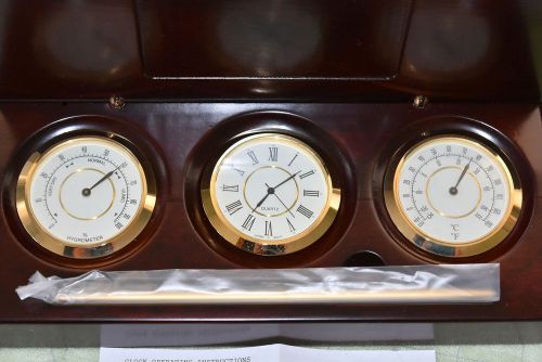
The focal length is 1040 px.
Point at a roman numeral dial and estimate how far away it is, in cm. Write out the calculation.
Position in the image: (270, 195)
Edge pixels: (202, 190), (339, 199)
Size in pixels = √((339 − 202)² + (199 − 190)²) = 137 px
Real size ≈ 7.2 cm
Distance from the camera = focal length × real size / size in pixels = 1040 × 7.2 / 137 = 54.7 cm
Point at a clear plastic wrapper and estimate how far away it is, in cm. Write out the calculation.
Position in the image: (273, 286)
Edge pixels: (16, 289), (498, 283)
Size in pixels = √((498 − 16)² + (289 − 283)²) = 482 px
Real size ≈ 23.9 cm
Distance from the camera = focal length × real size / size in pixels = 1040 × 23.9 / 482 = 51.6 cm
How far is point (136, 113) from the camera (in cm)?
55.4
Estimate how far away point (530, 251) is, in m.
0.528
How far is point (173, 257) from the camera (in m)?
0.528
